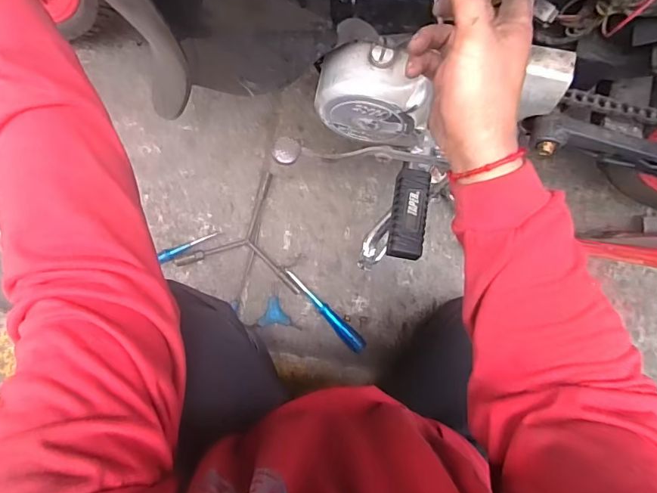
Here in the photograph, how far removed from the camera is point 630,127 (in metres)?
0.565

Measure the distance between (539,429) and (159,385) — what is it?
10.73 inches

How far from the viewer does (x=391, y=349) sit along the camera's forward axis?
805 mm

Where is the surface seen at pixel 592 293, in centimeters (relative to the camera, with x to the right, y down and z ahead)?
(19.1, 3.4, 34.8)

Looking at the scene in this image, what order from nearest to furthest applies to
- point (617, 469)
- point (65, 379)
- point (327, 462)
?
point (65, 379) → point (617, 469) → point (327, 462)

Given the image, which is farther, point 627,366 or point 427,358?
point 427,358

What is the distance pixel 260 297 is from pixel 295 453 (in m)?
0.452

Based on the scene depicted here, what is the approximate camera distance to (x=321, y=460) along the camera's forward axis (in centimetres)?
37.7

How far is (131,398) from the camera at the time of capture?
0.899ft

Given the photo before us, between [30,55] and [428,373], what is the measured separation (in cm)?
68.9

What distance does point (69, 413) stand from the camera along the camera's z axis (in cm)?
25.2

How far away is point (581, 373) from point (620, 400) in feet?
0.105

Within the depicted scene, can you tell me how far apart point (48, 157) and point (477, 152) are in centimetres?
29.8

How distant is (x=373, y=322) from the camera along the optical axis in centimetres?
85.5

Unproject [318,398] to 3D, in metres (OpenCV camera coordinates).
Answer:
(-0.012, 0.177, 0.535)

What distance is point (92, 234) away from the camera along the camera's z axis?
316 mm

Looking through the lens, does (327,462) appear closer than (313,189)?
Yes

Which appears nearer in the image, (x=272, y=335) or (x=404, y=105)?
(x=404, y=105)

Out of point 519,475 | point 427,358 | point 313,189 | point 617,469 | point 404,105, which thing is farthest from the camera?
point 313,189

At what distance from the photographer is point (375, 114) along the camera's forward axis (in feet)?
1.681

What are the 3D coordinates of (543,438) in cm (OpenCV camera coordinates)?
(15.2, 13.6, 33.5)

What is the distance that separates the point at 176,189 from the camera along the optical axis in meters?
0.817

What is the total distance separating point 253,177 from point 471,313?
0.567 meters
